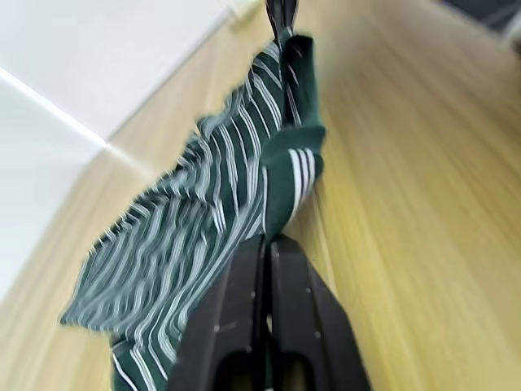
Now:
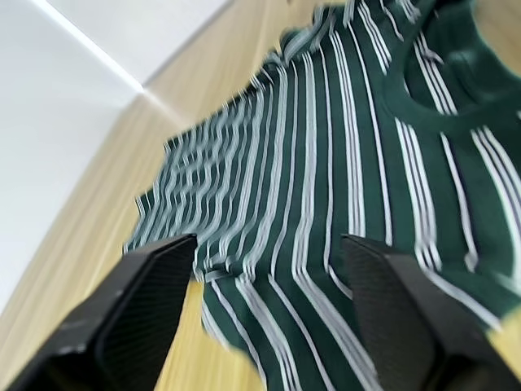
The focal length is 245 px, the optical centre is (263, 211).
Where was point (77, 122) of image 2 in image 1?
[35, 183]
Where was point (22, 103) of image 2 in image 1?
out of view
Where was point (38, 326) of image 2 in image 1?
out of view
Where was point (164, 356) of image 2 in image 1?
on the gripper
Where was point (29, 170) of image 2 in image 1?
out of view
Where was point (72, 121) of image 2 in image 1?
[29, 183]
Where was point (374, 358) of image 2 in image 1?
on the gripper
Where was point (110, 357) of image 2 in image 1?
on the gripper
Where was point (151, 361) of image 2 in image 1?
on the gripper
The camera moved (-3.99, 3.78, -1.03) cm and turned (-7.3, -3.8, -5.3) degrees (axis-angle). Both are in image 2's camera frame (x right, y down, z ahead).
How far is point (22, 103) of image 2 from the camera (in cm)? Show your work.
Match in image 1: out of view, so can't triangulate
Depth ≈ 66.2 cm
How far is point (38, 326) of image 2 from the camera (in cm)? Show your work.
Match in image 1: out of view, so can't triangulate
Depth ≈ 38.7 cm
